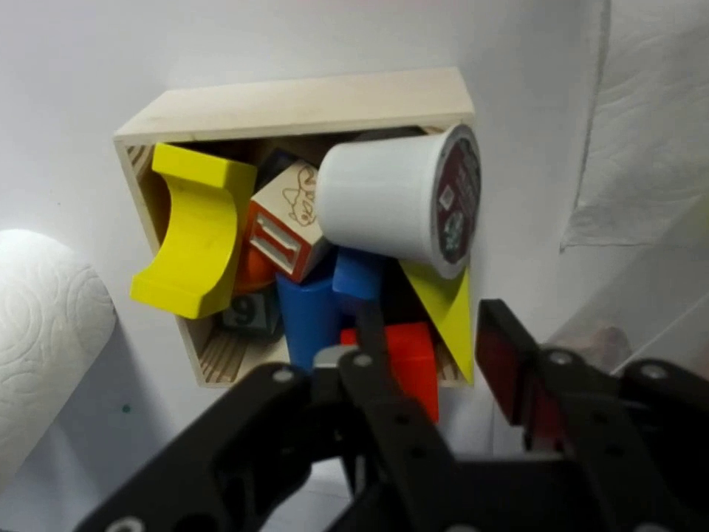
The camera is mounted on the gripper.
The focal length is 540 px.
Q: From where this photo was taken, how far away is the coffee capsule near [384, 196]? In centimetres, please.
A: 16.5 cm.
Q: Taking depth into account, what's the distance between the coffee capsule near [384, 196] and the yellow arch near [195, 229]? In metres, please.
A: Close to 0.083 m.
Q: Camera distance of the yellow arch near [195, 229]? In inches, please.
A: The camera is 8.2 in from the yellow arch near [195, 229].
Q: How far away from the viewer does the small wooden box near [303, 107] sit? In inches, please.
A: Approximately 7.9 in.
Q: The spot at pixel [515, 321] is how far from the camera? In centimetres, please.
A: 15.2 cm from the camera.
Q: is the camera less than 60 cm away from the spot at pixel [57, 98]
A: Yep.
